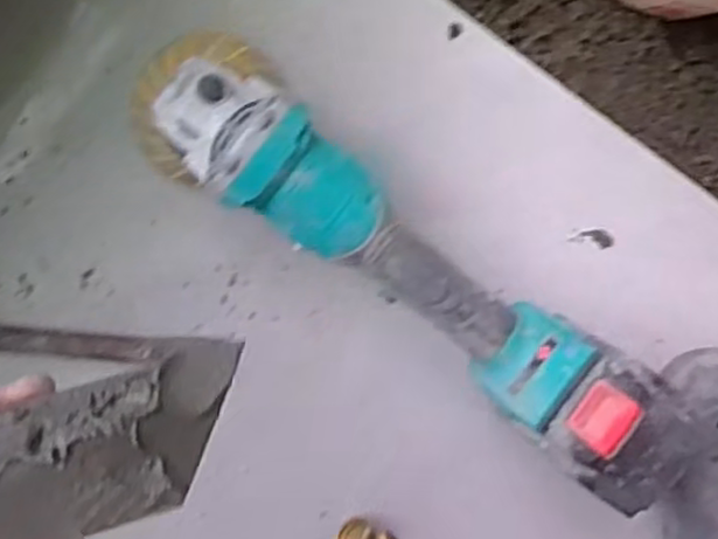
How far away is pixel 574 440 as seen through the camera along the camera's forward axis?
1.525ft

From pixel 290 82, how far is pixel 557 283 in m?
0.23

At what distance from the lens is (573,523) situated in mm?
622

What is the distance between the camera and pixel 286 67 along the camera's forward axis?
20.67 inches

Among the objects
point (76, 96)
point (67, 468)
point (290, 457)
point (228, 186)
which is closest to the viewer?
point (67, 468)

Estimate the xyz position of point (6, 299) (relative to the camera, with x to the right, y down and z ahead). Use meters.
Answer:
(-0.220, 0.018, 0.534)

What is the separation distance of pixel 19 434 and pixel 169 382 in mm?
57

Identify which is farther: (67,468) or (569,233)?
(569,233)

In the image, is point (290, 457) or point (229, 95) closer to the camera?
point (229, 95)

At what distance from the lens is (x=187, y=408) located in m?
0.34

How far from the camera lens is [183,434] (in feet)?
1.09

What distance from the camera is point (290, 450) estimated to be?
582 millimetres

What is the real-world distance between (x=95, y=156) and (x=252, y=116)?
133 mm

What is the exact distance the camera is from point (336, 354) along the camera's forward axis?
0.58 metres

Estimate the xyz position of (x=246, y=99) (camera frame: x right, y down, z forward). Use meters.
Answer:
(-0.063, -0.097, 0.476)

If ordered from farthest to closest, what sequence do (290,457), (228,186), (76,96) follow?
(290,457), (76,96), (228,186)

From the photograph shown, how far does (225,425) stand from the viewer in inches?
22.19

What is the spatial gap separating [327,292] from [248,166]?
0.14 m

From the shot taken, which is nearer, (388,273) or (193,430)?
(193,430)

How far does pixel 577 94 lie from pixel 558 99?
1.8 cm

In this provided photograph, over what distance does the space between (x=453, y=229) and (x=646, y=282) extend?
14.7 centimetres

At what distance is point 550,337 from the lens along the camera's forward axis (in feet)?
1.59

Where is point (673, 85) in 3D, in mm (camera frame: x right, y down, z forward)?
(221, -129, 579)
